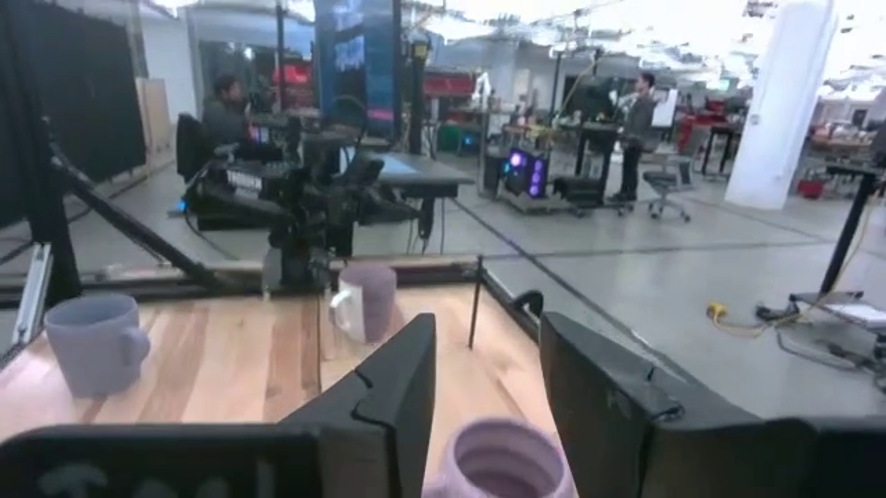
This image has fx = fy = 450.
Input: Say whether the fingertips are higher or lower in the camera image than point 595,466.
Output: Higher.
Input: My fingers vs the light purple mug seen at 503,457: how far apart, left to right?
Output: Right by 31 millimetres.
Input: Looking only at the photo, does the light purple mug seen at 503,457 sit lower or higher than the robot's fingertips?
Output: Lower.
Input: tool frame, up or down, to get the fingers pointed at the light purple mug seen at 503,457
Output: Down.
